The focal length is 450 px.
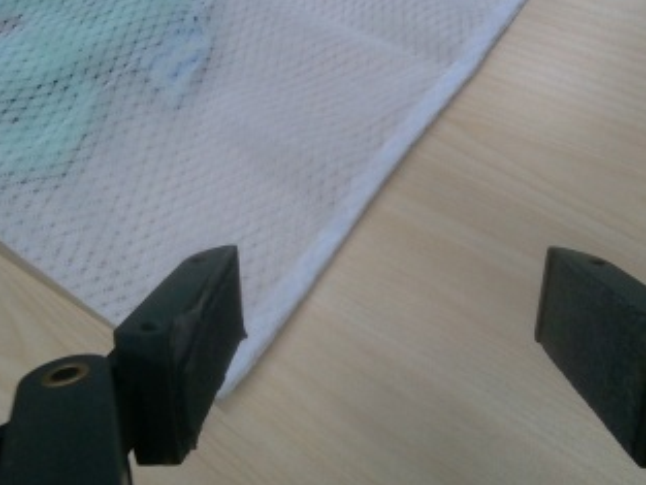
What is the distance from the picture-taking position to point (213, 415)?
0.161m

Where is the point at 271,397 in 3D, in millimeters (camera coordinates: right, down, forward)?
(-18, 55, 160)

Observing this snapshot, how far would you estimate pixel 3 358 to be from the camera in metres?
0.182

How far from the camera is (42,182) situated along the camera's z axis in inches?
8.71

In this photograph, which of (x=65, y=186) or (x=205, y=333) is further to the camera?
(x=65, y=186)

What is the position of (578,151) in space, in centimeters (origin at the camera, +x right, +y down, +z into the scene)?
(11.5, -4.1, 19.5)

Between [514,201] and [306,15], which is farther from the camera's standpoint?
[306,15]

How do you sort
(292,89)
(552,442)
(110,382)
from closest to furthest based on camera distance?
(110,382) → (552,442) → (292,89)

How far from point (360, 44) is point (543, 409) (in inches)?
7.69

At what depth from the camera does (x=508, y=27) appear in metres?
0.235

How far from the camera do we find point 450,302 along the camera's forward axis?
16.9 centimetres

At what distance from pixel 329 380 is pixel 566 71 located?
7.47 inches

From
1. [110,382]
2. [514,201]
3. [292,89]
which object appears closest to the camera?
[110,382]

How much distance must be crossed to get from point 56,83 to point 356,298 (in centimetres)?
19.7

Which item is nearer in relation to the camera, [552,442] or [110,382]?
[110,382]

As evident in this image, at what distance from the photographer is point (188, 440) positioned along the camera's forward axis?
0.070 metres

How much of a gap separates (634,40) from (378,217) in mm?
172

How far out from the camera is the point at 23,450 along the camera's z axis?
52 mm

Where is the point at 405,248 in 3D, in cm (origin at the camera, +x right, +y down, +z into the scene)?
(3.4, 0.3, 18.2)

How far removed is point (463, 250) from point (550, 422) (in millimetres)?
68

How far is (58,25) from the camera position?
256 mm

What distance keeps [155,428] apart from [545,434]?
130 millimetres

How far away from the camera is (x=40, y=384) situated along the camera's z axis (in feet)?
0.207
